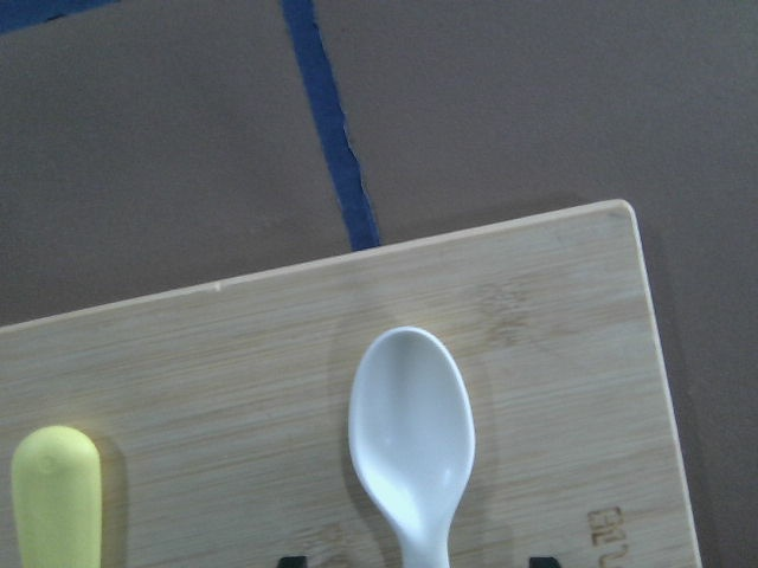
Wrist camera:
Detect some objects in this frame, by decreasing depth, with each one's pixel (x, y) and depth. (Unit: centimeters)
1. blue tape strip: [316, 71], 16.8 cm
2. wooden cutting board: [214, 413], 15.3 cm
3. white spoon: [411, 433], 14.9 cm
4. yellow-green plastic handle: [56, 470], 14.3 cm

